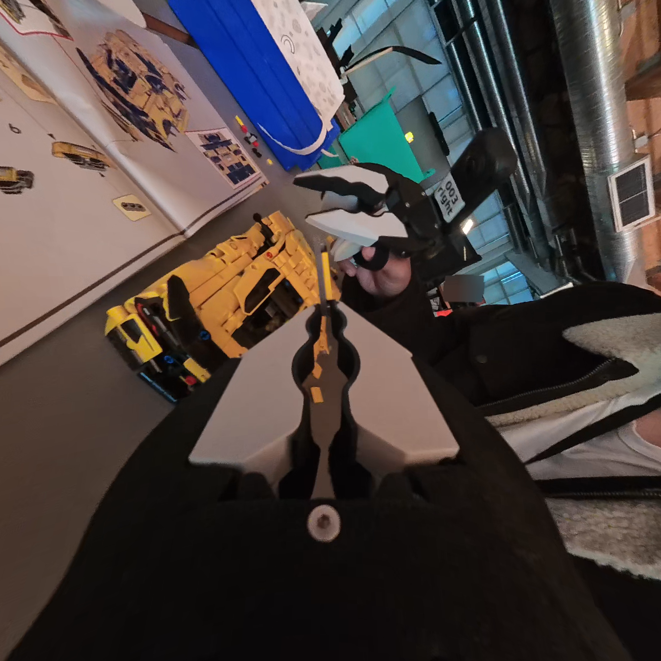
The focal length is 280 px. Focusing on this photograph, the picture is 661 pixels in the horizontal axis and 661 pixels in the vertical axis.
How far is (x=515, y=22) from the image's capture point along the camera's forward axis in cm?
371.6

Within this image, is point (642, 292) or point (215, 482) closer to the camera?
point (215, 482)

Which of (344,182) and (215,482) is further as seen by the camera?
(344,182)

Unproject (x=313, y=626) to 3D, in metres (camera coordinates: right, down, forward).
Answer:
(-0.002, 0.042, 0.039)

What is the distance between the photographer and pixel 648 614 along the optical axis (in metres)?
0.193

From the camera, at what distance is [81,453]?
0.415 feet

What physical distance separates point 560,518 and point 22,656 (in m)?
0.345

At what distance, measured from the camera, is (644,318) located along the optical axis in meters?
0.313

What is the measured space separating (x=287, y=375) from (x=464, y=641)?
6.5 centimetres

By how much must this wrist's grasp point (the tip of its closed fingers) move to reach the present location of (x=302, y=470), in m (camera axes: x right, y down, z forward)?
(-0.023, 0.133, 0.082)

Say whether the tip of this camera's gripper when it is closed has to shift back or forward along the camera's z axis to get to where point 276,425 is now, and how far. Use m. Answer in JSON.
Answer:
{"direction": "back", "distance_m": 0.081}

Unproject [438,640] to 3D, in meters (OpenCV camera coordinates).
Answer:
(0.015, 0.042, 0.038)

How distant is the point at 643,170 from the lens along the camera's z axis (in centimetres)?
281.6

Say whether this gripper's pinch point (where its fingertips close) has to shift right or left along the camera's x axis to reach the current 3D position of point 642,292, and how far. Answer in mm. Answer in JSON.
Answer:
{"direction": "right", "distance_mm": 416}

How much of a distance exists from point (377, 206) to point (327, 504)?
0.952 ft

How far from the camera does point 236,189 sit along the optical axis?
1.085 ft

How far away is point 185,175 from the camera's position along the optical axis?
253 millimetres

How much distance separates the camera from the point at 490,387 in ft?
1.192

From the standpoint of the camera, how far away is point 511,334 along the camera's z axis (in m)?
0.389

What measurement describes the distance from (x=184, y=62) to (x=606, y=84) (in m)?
3.992

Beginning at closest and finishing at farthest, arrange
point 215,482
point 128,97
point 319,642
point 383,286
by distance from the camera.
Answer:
point 319,642, point 215,482, point 128,97, point 383,286

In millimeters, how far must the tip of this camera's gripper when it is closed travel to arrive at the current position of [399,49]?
1682

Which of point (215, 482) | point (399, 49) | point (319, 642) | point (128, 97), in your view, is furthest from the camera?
point (399, 49)

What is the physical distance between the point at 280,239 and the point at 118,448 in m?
0.178

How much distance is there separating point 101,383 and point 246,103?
1.685ft

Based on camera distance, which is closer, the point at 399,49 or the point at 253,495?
the point at 253,495

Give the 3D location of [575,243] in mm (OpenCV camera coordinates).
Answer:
(4133, -1459, 4673)
